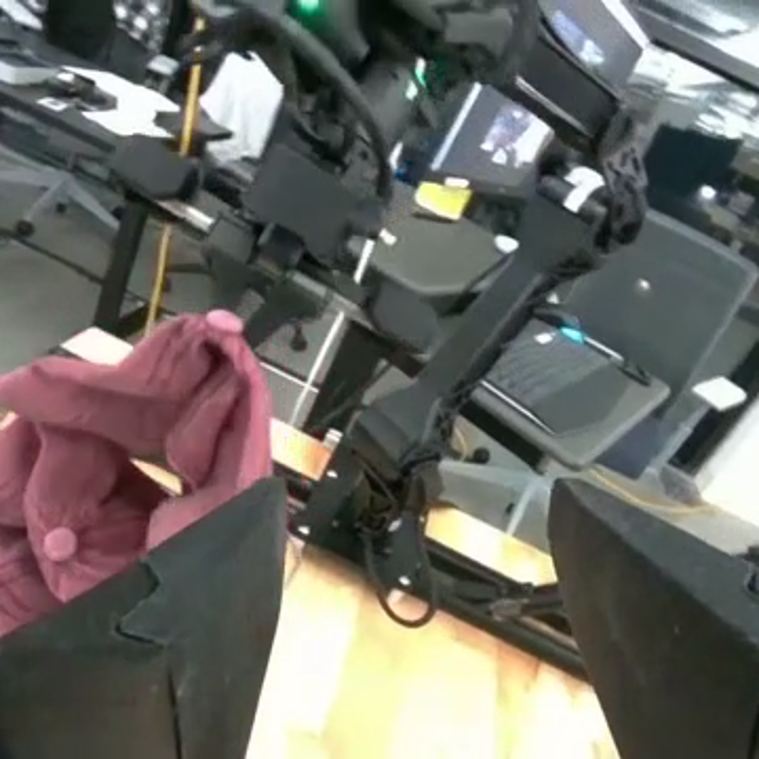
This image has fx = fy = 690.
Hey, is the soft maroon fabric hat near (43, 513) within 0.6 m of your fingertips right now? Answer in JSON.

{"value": true}

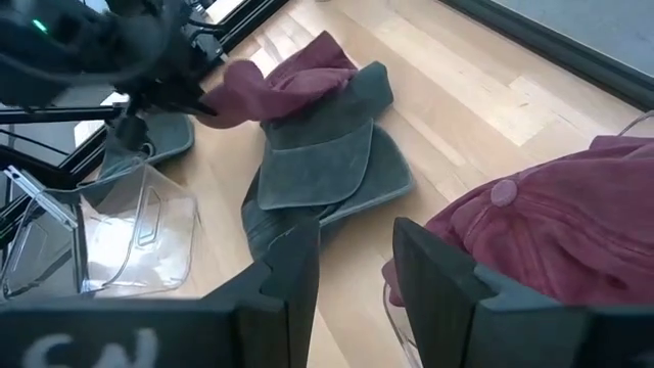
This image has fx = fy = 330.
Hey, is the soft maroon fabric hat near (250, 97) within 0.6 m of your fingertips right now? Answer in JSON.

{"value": true}

